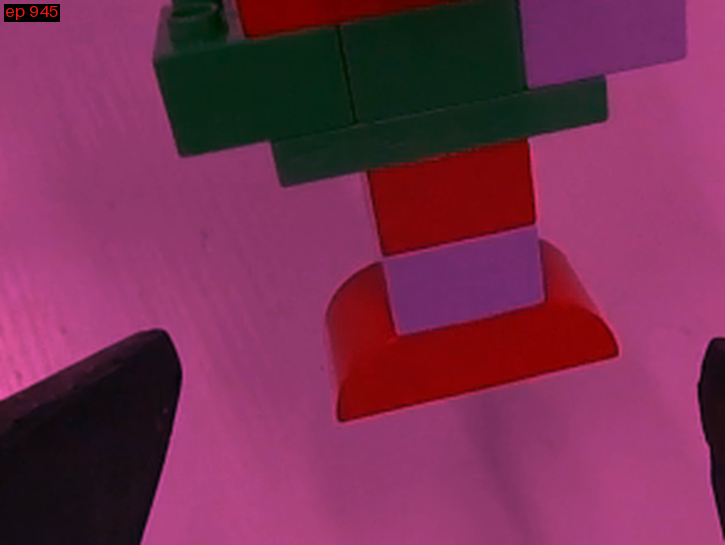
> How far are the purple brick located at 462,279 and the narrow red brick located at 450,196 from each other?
~18 mm
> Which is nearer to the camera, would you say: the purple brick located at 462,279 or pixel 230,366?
The purple brick located at 462,279
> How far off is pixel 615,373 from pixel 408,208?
~182 mm
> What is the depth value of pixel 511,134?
~172 mm
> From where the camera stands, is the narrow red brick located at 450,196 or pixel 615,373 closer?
The narrow red brick located at 450,196
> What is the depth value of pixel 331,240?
~345 mm
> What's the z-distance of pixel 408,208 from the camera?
~180 mm
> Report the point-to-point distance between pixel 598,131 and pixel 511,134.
~193 mm
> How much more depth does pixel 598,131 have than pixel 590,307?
~157 mm
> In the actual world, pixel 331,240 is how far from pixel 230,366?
~55 mm
